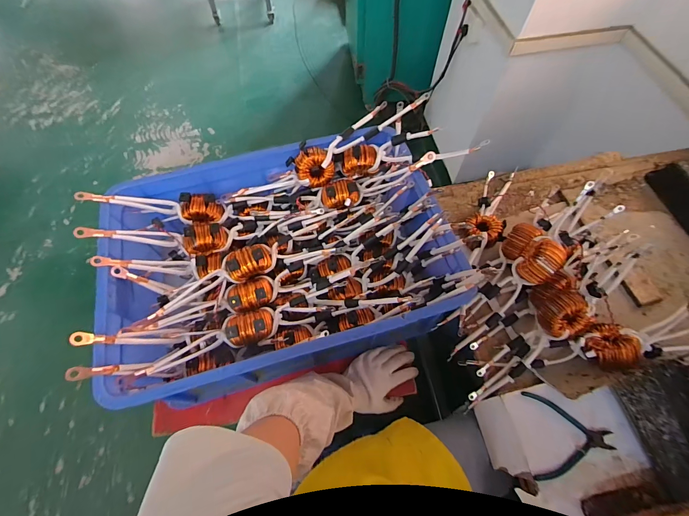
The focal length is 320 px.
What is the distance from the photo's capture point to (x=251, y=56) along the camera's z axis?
2211mm

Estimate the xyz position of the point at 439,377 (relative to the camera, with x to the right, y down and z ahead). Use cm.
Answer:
(32.9, 41.7, 111.4)

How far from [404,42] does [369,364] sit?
1704 millimetres

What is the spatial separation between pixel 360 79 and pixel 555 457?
192.2cm

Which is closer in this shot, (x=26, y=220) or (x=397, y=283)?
(x=397, y=283)

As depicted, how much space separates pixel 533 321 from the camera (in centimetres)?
59.8

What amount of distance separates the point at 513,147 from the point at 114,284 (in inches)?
69.07

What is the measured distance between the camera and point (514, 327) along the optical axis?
2.057 feet

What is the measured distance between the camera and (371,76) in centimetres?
172.7

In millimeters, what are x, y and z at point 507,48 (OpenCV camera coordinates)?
(534, -686, 1046)

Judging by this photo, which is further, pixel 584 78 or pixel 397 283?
pixel 584 78

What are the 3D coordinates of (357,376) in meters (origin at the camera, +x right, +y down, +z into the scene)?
(0.024, 0.224, 0.607)

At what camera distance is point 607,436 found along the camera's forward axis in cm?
50.9

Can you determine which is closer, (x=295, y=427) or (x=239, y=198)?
(x=295, y=427)

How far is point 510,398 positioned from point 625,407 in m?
0.181

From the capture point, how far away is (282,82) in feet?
6.746

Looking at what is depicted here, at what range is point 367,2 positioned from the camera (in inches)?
58.69

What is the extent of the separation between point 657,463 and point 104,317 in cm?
87.6

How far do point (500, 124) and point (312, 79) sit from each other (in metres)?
1.209

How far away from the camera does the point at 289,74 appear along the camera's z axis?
208.3 centimetres

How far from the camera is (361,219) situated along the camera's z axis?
707 millimetres

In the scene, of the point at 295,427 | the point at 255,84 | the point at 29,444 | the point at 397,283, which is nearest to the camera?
the point at 295,427

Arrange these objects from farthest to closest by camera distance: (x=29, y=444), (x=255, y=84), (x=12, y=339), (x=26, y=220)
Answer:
(x=255, y=84) > (x=26, y=220) > (x=12, y=339) > (x=29, y=444)
